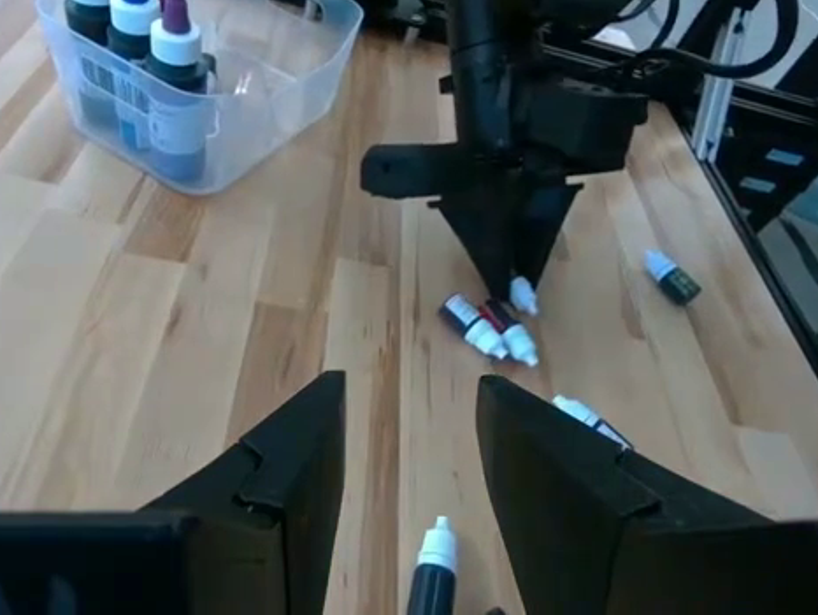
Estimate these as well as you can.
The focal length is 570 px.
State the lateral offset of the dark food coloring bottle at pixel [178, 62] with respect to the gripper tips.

12 cm left

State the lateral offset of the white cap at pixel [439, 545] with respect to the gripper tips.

2 cm right

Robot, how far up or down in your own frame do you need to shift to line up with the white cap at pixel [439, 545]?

14 cm down

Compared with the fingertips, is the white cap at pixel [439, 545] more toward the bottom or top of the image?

Bottom

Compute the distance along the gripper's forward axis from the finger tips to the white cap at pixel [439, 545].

11 cm

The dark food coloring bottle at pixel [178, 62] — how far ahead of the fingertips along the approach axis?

25 cm

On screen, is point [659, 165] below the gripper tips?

No

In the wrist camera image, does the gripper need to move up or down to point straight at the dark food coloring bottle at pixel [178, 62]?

Up

